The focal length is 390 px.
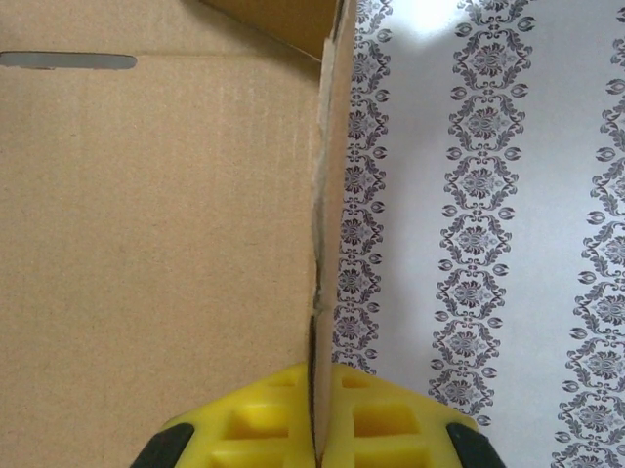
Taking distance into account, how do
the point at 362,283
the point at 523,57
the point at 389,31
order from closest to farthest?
the point at 523,57 < the point at 389,31 < the point at 362,283

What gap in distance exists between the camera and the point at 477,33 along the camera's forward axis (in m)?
0.372

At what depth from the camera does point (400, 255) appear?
17.05 inches

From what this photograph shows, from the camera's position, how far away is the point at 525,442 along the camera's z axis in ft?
1.392

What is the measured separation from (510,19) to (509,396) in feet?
1.278

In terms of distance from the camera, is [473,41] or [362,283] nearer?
[473,41]

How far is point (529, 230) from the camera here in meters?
0.388

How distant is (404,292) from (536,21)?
0.971 ft

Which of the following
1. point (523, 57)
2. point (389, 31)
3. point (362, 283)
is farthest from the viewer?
point (362, 283)

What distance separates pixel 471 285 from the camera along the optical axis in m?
0.415

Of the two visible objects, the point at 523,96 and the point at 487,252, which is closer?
the point at 523,96

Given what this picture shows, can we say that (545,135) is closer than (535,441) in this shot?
Yes

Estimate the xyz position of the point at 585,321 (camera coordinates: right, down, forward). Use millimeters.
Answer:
(277, 84, 385)

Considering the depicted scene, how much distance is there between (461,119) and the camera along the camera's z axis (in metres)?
0.390

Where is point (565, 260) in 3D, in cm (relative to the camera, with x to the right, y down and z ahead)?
(25.4, 2.3, 38.2)

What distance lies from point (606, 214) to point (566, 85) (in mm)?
129

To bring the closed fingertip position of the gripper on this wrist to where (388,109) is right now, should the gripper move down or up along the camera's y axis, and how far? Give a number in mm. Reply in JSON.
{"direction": "up", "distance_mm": 173}

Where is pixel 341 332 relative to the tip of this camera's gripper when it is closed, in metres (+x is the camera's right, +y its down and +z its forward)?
(0.034, 0.081, 0.377)

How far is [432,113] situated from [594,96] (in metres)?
0.144

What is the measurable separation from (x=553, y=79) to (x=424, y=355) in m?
0.315

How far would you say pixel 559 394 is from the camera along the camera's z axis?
40.5 cm

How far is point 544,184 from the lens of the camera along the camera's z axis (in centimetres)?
37.7

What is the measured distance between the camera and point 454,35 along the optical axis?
1.241 feet

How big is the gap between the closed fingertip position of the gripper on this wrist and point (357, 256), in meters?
0.360

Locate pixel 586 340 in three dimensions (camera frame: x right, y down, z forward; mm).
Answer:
(280, 105, 388)

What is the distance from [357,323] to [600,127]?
316mm
